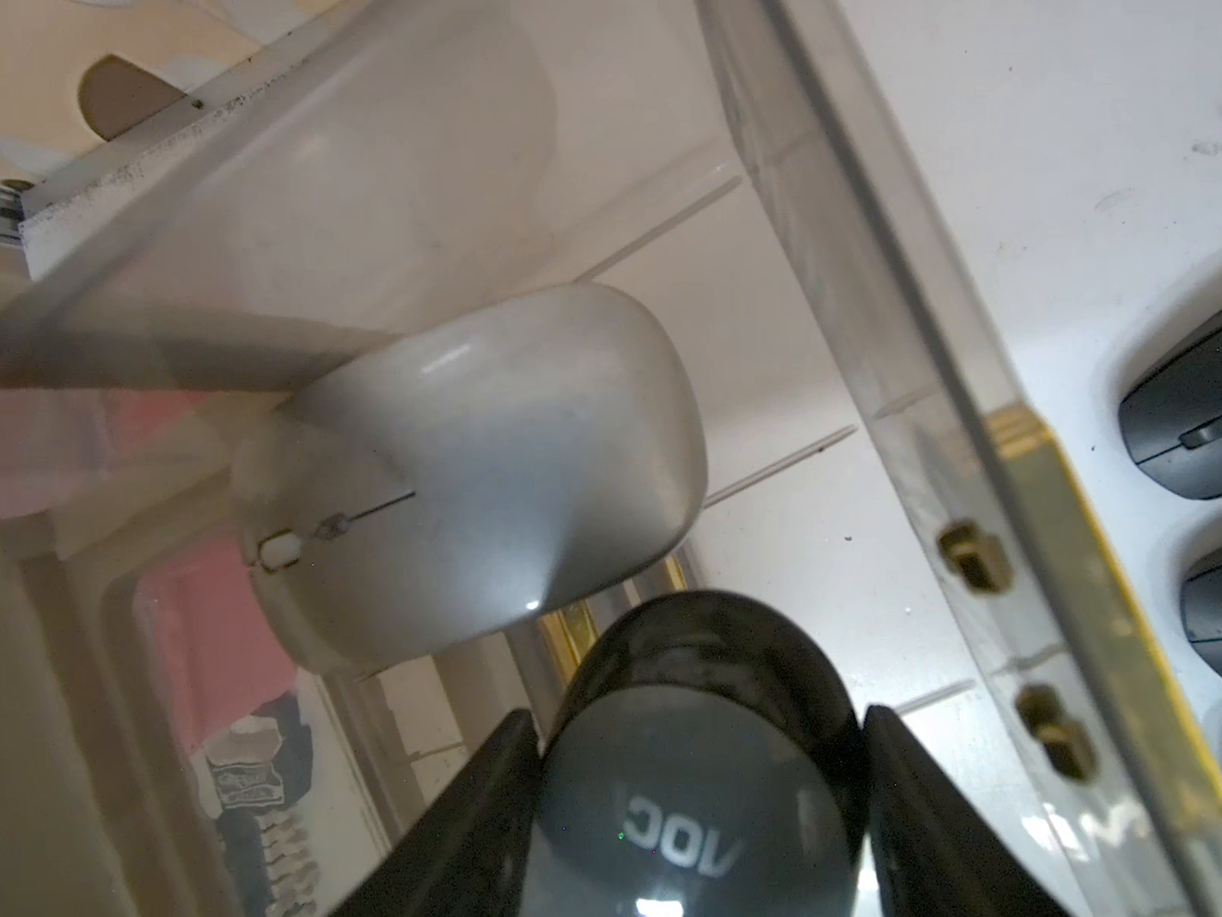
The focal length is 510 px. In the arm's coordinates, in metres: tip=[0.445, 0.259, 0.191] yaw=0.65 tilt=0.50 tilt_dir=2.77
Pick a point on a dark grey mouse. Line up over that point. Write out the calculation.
Dark grey mouse: at (703, 834)
Spot straight below the gripper: (691, 744)
Offset right in the picture ≈ 0.006 m
Offset up in the picture ≈ -0.002 m
Picture right, in the arm's axes = (cos(yaw), sin(yaw)) = (cos(0.65), sin(0.65)) = (0.796, 0.605)
Picture up, in the arm's axes = (-sin(yaw), cos(yaw)) = (-0.605, 0.796)
Move = offset right · picture right + offset up · picture up = 0.006 · (0.796, 0.605) + (-0.002) · (-0.605, 0.796) = (0.006, 0.002) m
Goal = tip + move = (0.445, 0.259) + (0.006, 0.002) = (0.451, 0.261) m
Distance to move = √(0.006² + 0.002²) = 0.006 m
Lined up to begin with (within 0.02 m)? 0.006 < 0.02, so yes
